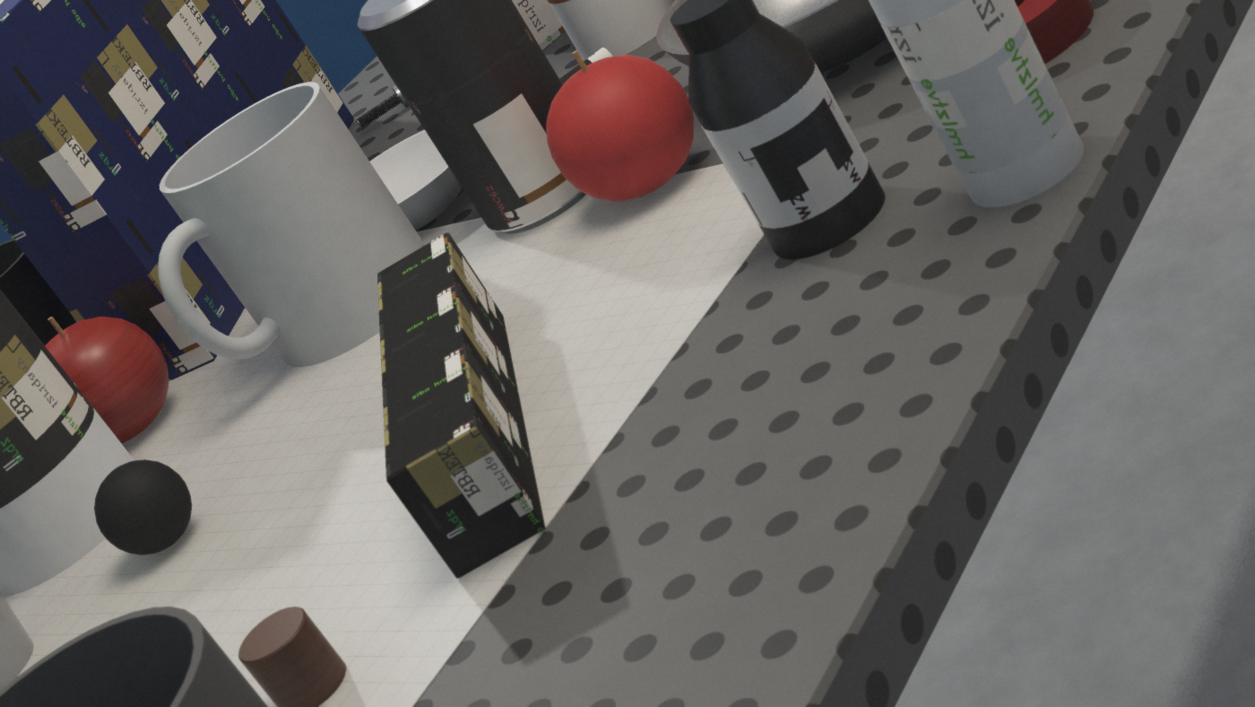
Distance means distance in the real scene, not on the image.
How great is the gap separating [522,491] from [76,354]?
1.153 ft

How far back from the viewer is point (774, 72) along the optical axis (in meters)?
0.70

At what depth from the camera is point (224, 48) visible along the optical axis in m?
1.12

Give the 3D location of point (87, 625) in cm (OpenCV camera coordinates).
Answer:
(-22.2, 11.2, 79.7)

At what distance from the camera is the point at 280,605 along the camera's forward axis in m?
0.72

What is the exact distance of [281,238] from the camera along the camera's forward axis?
0.88 m

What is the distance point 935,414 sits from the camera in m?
0.59

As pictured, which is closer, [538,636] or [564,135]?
[538,636]

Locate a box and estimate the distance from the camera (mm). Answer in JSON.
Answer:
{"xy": [454, 409], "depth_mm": 664}

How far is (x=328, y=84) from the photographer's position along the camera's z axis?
121.9cm

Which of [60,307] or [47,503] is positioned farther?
[60,307]

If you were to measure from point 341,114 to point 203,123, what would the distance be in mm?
164

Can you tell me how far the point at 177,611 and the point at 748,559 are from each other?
0.17 metres

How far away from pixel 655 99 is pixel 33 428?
1.003 ft

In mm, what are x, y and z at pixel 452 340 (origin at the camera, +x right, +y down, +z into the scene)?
(-65, -5, 716)

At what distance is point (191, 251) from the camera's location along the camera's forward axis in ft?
3.30

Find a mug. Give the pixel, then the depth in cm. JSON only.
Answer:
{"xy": [285, 229], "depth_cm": 87.3}

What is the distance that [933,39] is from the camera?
0.65 meters

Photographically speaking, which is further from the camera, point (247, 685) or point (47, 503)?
point (47, 503)
